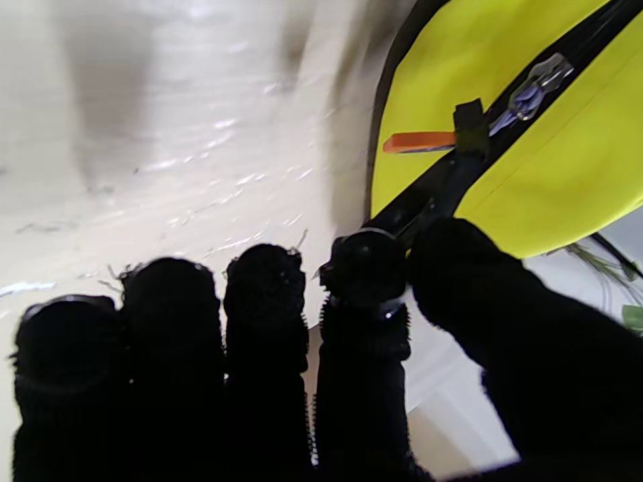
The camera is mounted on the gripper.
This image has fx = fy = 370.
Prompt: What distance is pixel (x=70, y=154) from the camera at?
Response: 10.9 centimeters

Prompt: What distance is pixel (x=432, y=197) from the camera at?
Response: 14.7 centimeters

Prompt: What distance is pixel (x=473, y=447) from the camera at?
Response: 52.3 centimeters

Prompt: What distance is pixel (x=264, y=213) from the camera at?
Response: 21.3 centimeters

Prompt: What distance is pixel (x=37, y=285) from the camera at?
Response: 14.0 centimeters

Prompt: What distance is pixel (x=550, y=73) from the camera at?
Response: 14.6 centimeters

